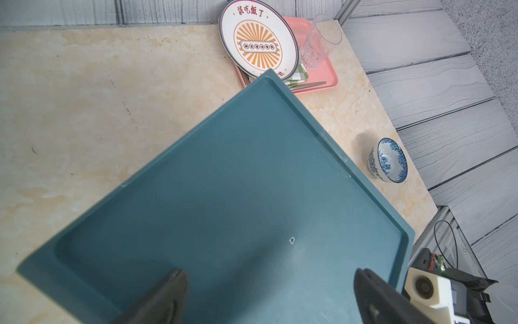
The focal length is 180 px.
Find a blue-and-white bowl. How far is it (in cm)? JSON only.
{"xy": [391, 169], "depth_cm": 51.0}
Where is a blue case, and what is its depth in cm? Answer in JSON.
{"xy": [256, 181], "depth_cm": 13.3}
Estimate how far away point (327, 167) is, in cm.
15.5
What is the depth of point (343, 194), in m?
0.155
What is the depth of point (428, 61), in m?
0.528
